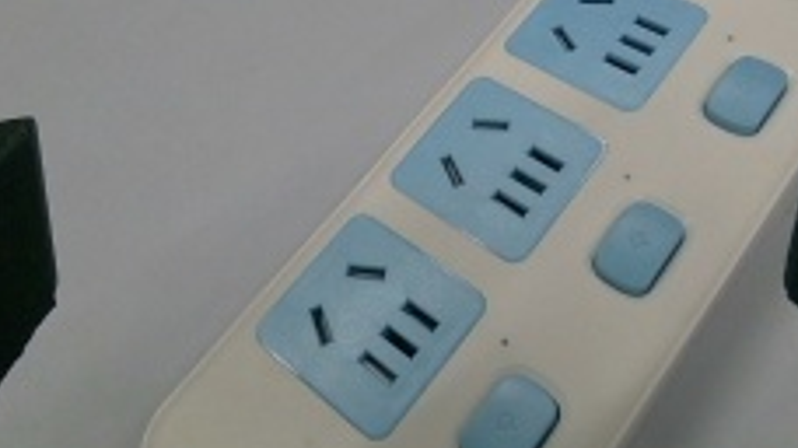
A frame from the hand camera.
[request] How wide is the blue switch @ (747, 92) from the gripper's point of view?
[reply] 11 mm.
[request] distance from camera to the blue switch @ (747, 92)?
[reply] 155 mm.
